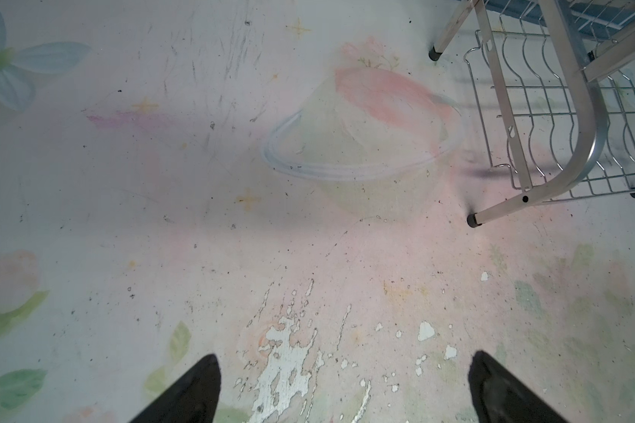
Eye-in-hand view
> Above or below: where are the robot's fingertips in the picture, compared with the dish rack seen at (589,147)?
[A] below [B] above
A
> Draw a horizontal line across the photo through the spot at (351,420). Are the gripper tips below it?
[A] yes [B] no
B
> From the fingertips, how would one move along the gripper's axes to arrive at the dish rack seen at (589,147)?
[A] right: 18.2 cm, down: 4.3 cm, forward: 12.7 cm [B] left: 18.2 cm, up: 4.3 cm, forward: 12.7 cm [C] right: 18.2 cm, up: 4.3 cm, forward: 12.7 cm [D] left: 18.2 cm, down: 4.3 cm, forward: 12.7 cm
C
